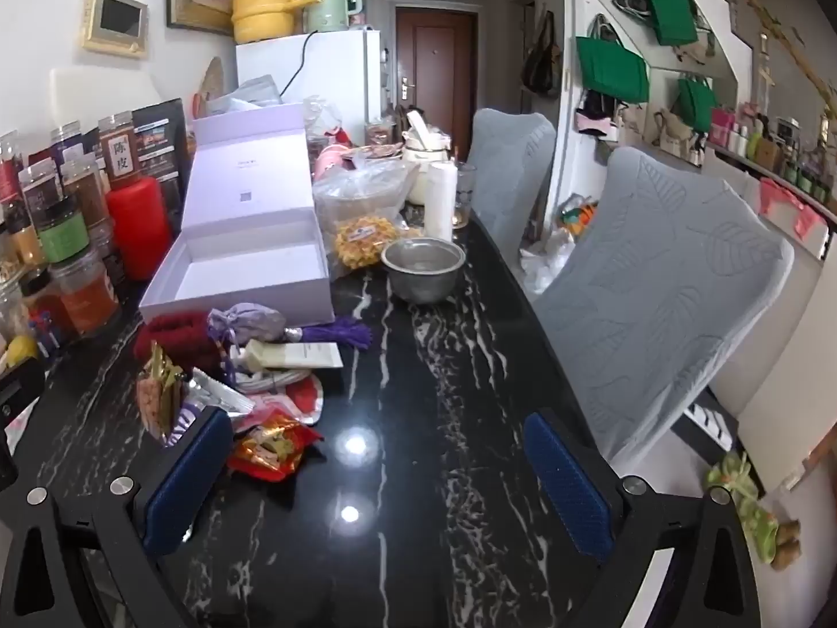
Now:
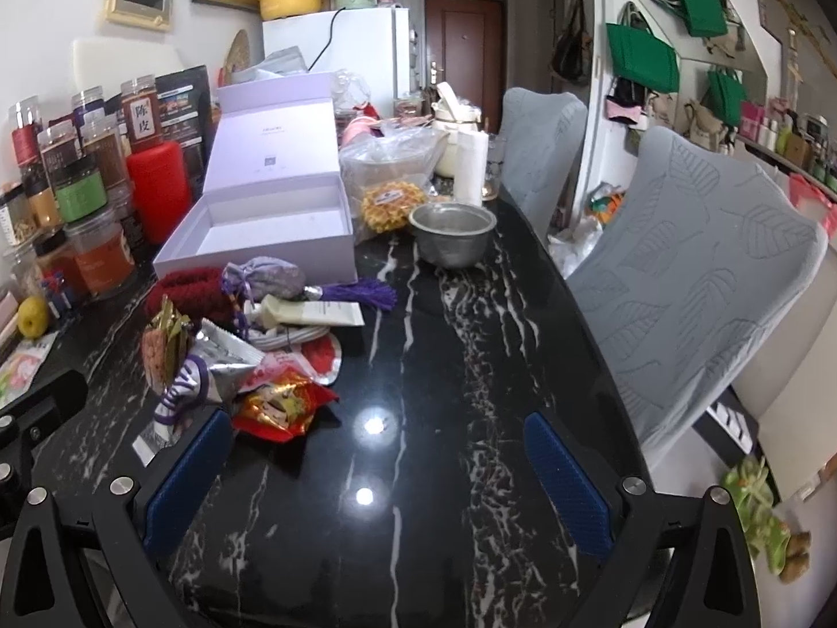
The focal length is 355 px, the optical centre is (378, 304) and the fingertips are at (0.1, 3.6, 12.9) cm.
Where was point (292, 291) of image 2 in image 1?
[274, 334]
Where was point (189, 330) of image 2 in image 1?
[182, 380]
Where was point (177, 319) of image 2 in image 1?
[170, 370]
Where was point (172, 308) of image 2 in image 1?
[162, 355]
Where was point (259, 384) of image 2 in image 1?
[250, 426]
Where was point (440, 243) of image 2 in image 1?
[411, 282]
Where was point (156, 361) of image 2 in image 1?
[152, 408]
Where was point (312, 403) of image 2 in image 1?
[299, 443]
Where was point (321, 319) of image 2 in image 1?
[302, 363]
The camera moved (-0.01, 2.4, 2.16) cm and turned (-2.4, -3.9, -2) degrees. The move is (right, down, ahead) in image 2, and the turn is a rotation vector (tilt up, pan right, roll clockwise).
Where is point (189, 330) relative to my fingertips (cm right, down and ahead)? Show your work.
In image 1: (182, 380)
Lens distortion: too large to triangulate
Estimated depth ≈ 22.6 cm
Right of the camera ≈ -13.4 cm
Down from the camera ≈ 1.9 cm
From the fingertips = (right, down, depth) − fingertips = (-13.4, 1.9, 22.6) − (0.1, 3.6, 12.9) = (-13.5, -1.7, 9.7) cm
Would closing now pinch that exact spot? no
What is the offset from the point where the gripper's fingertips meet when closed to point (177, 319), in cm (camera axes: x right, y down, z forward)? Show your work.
In image 1: (170, 370)
Lens distortion: too large to triangulate
Estimated depth ≈ 22.0 cm
Right of the camera ≈ -14.1 cm
Down from the camera ≈ 1.1 cm
From the fingertips = (right, down, depth) − fingertips = (-14.1, 1.1, 22.0) − (0.1, 3.6, 12.9) = (-14.2, -2.5, 9.1) cm
Would closing now pinch that exact spot? no
